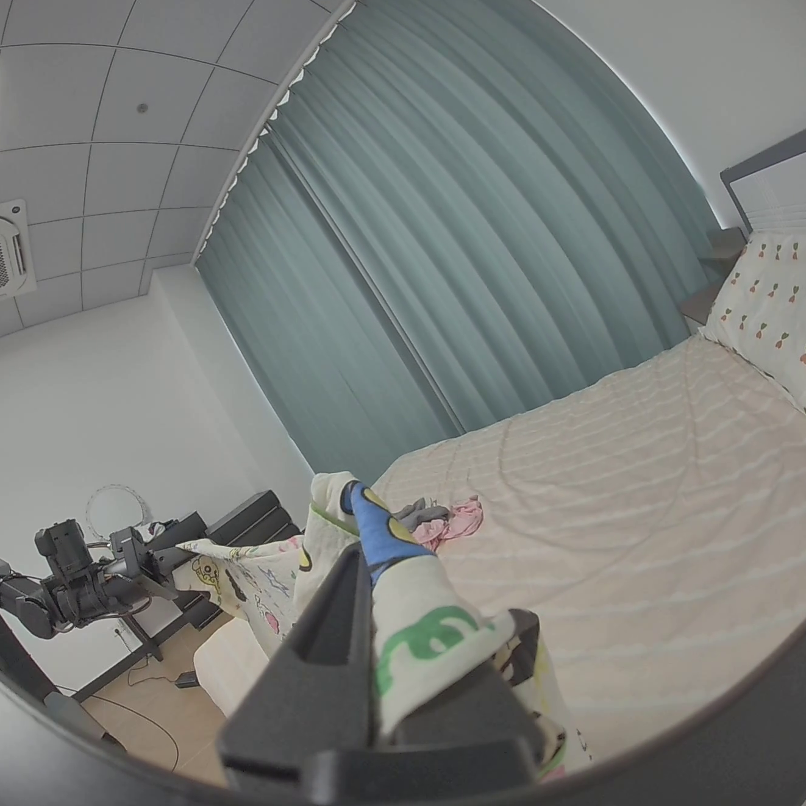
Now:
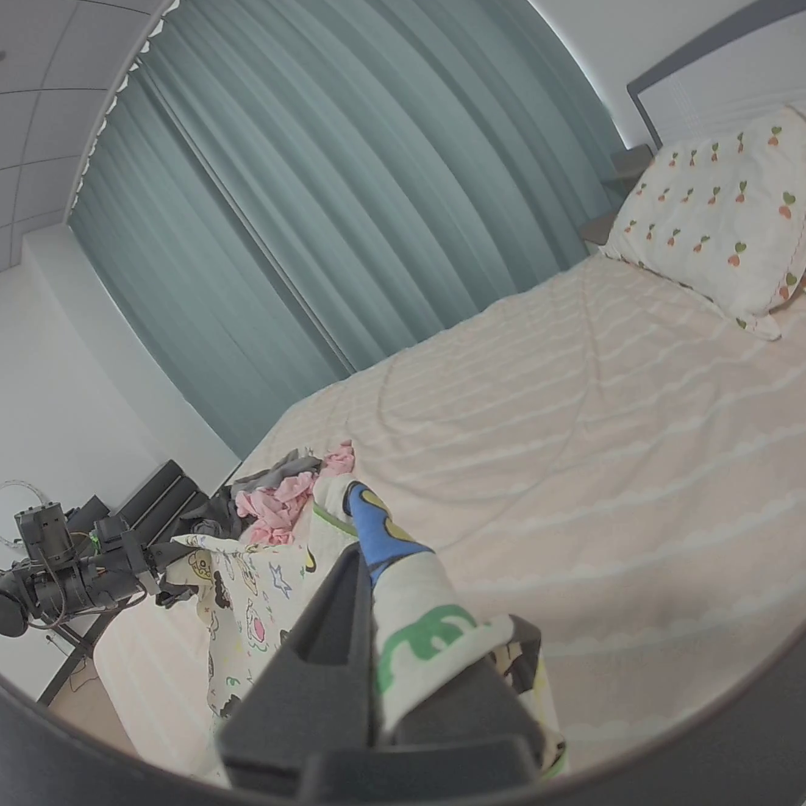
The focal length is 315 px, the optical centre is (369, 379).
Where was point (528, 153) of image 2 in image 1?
[633, 233]
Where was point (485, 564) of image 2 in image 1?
[608, 594]
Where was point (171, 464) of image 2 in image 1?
[269, 494]
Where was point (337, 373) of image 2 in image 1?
[446, 429]
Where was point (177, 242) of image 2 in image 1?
[303, 296]
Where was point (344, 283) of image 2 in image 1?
[460, 347]
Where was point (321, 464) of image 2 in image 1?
[449, 513]
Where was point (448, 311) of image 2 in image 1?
[557, 381]
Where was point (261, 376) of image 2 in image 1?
[369, 424]
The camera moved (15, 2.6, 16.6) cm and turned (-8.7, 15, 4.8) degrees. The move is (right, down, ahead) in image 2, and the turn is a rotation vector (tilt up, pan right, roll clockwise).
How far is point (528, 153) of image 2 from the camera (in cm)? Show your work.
Same point in image 1: (633, 233)
Lens distortion: too large to triangulate
Depth ≈ 103.2 cm
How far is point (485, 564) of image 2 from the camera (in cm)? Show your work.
Same point in image 1: (608, 594)
Lens distortion: too large to triangulate
Depth ≈ 32.5 cm
